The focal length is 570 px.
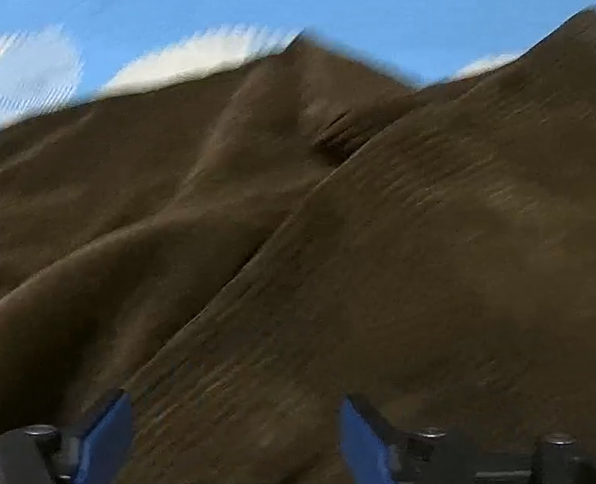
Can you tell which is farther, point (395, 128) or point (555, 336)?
point (395, 128)

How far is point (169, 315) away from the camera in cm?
24.9

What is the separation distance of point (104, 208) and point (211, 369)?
0.559 ft

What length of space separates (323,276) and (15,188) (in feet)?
0.79

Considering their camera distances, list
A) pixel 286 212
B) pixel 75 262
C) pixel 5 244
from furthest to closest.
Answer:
pixel 5 244 > pixel 286 212 > pixel 75 262

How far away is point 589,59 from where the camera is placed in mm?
394

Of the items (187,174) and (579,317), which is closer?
(579,317)

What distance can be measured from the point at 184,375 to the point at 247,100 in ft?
0.84

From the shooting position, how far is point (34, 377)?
219mm

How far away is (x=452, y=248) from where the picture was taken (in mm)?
258

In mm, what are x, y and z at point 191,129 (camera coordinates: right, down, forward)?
(-77, -83, 413)

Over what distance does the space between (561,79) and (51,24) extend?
20.93 inches

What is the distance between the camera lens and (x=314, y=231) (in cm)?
27.0

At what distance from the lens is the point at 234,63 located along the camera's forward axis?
47.9 centimetres

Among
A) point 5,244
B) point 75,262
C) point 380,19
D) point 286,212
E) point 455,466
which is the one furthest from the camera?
point 380,19

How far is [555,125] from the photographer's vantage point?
0.35 metres

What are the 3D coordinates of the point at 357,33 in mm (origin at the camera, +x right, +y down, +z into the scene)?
(60, -201, 530)

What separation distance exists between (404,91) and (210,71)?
0.19 metres

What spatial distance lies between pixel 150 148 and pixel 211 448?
24.9cm

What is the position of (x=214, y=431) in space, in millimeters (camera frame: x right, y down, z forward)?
(-32, 73, 213)

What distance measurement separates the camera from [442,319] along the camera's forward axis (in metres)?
0.24

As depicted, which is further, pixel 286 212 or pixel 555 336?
pixel 286 212

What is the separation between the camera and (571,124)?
0.35 metres
